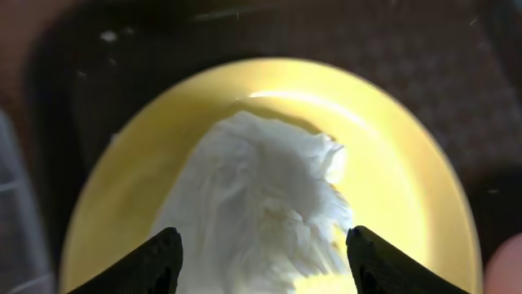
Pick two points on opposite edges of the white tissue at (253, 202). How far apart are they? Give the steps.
Real size ≈ 9.4 cm
Edges: (164, 202), (347, 202)
Size in pixels = 347 - 164 = 183 px
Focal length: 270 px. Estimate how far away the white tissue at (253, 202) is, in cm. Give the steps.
Distance = focal length × real size / size in pixels = 270 × 9.4 / 183 = 13.9 cm
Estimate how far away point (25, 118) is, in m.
0.129
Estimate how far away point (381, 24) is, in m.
0.177
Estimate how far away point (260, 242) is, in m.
0.128
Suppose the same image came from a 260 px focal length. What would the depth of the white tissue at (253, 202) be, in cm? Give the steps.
Distance = focal length × real size / size in pixels = 260 × 9.4 / 183 = 13.4 cm
